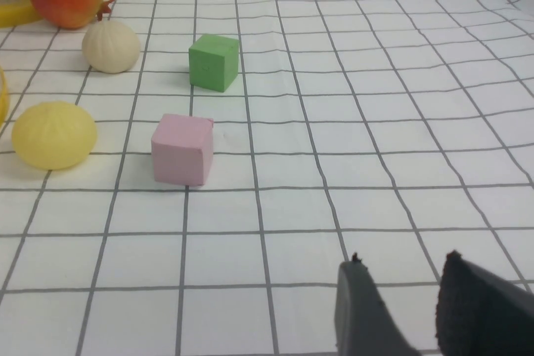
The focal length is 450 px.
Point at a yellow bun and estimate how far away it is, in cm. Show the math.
Position in the image: (53, 135)
Edges: (51, 102), (57, 169)
Size in the image = sqrt((57 - 51)^2 + (169 - 102)^2) = 67 px
Actual size: about 4.5 cm
Depth = focal length * actual size / size in the image = 450 * 4.5 / 67 = 30.2 cm
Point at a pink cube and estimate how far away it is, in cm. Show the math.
Position in the image: (183, 135)
Edges: (179, 184), (184, 115)
Size in the image = sqrt((184 - 179)^2 + (184 - 115)^2) = 69 px
Actual size: about 4.7 cm
Depth = focal length * actual size / size in the image = 450 * 4.7 / 69 = 30.7 cm
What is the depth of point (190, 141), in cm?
28.7
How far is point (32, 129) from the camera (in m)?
0.292
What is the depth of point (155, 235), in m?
0.274
